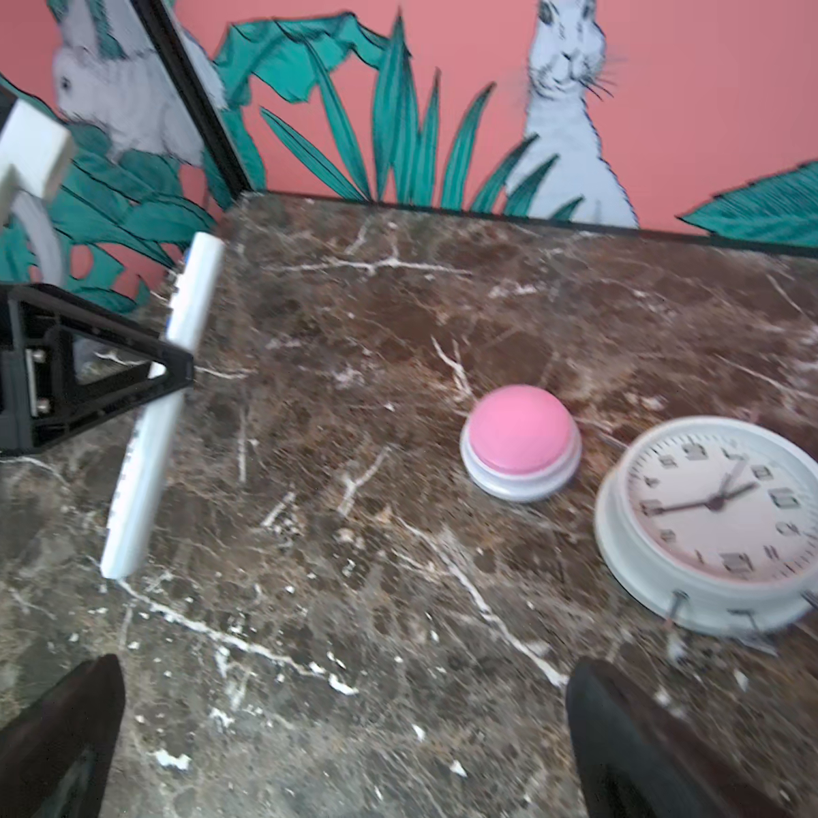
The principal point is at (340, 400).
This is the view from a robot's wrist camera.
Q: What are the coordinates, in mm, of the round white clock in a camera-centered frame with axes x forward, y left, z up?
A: (257, -212, -49)
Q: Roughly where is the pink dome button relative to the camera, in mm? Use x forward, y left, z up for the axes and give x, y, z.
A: (333, -131, -10)
